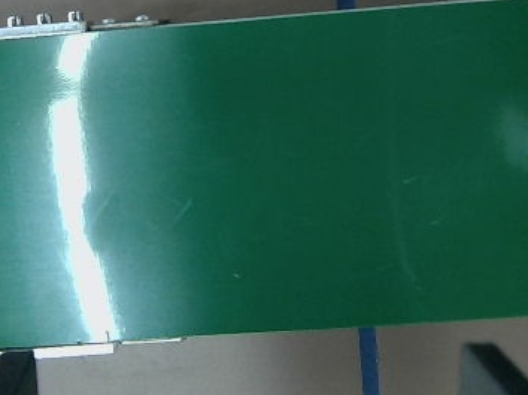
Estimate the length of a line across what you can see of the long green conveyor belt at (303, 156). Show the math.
Physical size ≈ 14.8 cm
Edges: (293, 17), (317, 327)
Size in the image = sqrt((317 - 293)^2 + (327 - 17)^2) = 311 px
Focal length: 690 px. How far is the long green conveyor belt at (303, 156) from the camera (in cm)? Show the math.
Distance from the camera = focal length * physical size / size in the image = 690 * 14.8 / 311 = 32.8 cm
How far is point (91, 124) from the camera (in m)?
0.32
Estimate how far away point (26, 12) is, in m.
0.39
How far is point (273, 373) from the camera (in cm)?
40.6
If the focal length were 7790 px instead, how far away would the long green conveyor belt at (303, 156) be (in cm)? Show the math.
Distance from the camera = focal length * physical size / size in the image = 7790 * 14.8 / 311 = 370.7 cm
